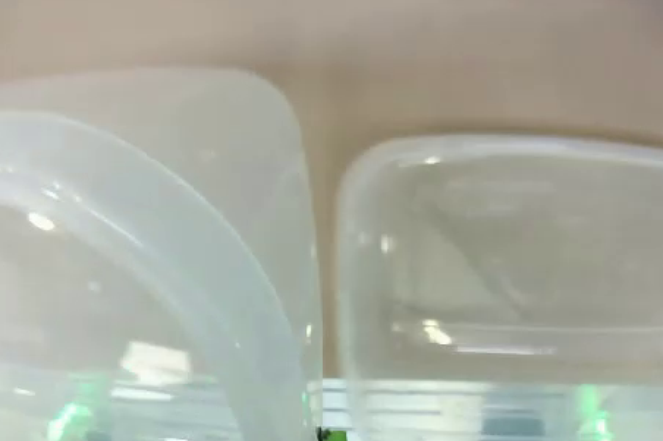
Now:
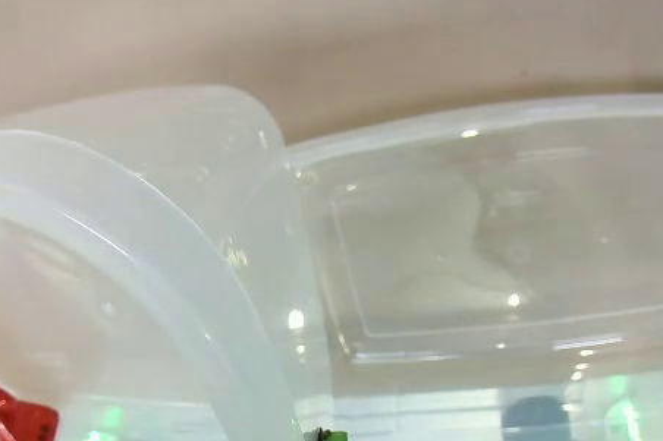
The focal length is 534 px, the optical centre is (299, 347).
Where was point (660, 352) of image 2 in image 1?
[653, 367]
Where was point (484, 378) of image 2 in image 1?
[507, 375]
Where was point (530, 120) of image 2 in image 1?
[591, 159]
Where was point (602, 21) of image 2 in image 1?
[659, 91]
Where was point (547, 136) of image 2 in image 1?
[601, 174]
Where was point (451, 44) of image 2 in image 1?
[544, 84]
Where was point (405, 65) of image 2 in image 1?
[504, 92]
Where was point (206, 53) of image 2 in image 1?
[332, 39]
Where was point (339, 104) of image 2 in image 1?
[442, 113]
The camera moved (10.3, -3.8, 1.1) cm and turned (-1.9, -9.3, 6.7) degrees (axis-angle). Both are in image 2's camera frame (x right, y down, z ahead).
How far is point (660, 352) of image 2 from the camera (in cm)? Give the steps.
Same point in image 1: (653, 367)
Lens distortion: too large to triangulate
Depth by eye ≈ 32.7 cm
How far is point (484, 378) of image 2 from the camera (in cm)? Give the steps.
Same point in image 1: (507, 375)
Lens distortion: too large to triangulate
Depth by eye ≈ 37.7 cm
